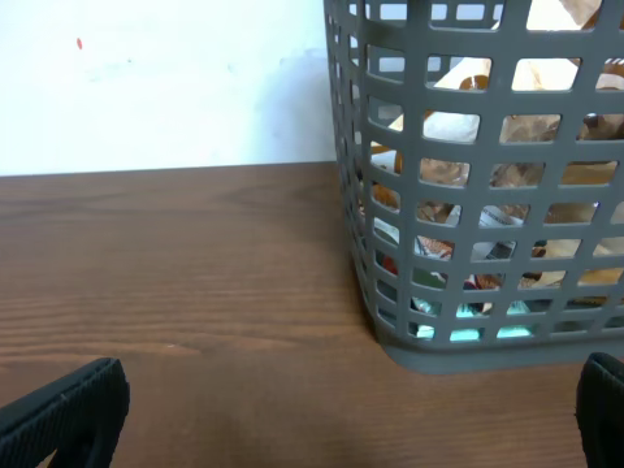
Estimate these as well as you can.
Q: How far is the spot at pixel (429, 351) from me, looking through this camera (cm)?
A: around 28.9 centimetres
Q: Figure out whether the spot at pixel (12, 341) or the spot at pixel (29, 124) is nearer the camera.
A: the spot at pixel (12, 341)
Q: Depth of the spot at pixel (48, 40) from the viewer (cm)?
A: around 51.9 centimetres
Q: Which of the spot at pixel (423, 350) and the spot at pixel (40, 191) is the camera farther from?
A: the spot at pixel (40, 191)
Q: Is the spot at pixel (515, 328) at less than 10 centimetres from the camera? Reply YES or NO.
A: NO
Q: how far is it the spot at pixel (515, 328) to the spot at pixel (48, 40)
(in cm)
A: around 59.6 centimetres
